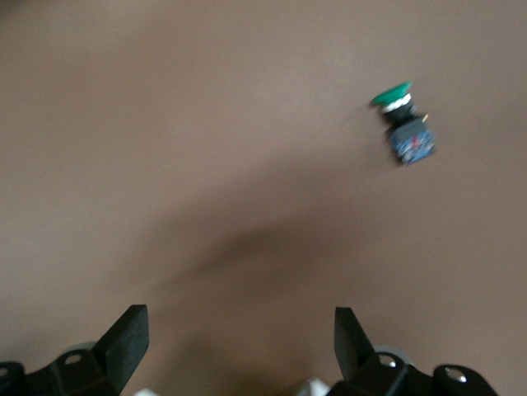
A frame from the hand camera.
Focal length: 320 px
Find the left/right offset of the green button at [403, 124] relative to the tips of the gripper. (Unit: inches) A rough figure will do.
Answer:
right 6 in
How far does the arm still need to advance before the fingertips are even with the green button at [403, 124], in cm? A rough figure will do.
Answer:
roughly 18 cm
